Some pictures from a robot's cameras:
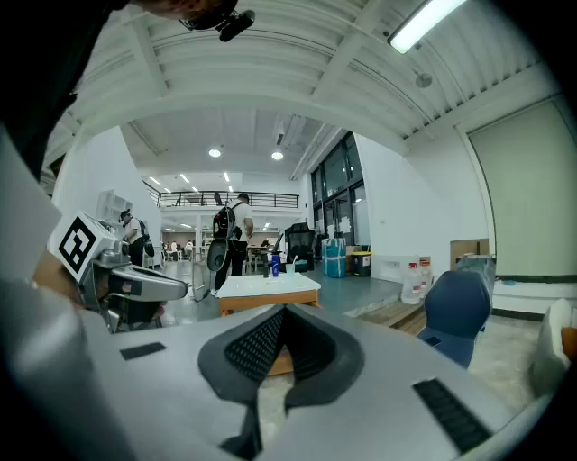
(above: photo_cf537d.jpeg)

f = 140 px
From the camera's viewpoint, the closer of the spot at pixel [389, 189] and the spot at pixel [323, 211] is the spot at pixel [389, 189].
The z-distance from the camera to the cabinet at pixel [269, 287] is 2.7 ft.
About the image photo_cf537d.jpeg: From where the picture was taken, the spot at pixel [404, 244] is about 6.9 ft away.
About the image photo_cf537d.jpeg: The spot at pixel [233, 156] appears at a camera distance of 19.4 ft.
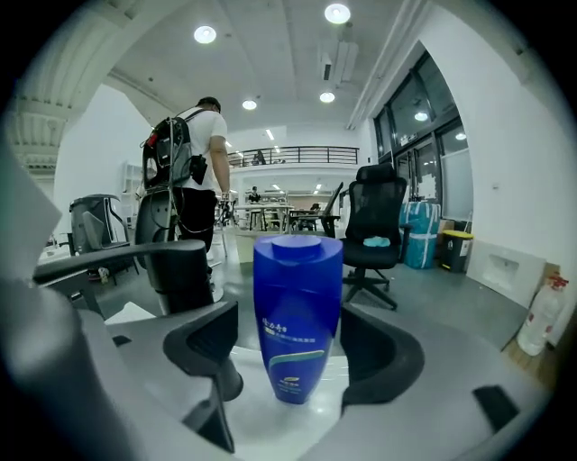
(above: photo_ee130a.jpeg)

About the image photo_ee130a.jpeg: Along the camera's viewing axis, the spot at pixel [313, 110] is 13.9 ft out.
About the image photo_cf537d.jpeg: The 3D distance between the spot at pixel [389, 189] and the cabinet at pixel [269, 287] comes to 9.8 ft.
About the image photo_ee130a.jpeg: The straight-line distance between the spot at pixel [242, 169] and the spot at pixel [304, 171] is 8.5 ft.
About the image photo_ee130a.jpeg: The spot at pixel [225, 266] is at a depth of 5.5 ft.
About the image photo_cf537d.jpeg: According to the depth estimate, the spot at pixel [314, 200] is 20.9 ft from the camera.
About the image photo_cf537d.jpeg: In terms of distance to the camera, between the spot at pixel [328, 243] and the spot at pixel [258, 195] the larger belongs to the spot at pixel [258, 195].
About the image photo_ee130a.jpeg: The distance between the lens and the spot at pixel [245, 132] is 17.0 ft.
